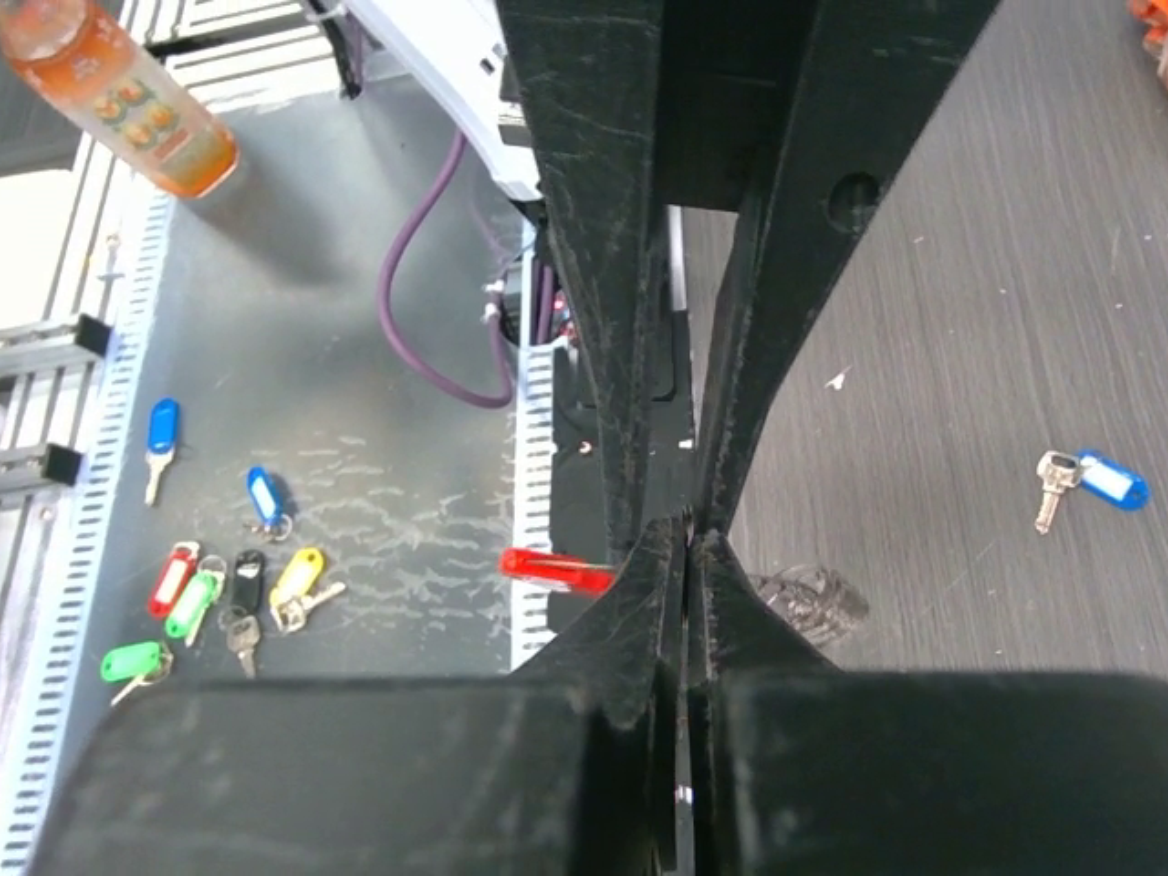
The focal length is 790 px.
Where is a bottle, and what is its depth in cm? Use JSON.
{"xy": [77, 55], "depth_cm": 56.8}
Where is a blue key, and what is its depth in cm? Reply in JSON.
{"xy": [1119, 484], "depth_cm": 47.0}
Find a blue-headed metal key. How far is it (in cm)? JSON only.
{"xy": [168, 411], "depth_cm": 62.0}
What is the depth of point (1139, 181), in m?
0.538
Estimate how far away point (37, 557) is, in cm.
60.6
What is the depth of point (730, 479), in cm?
14.9
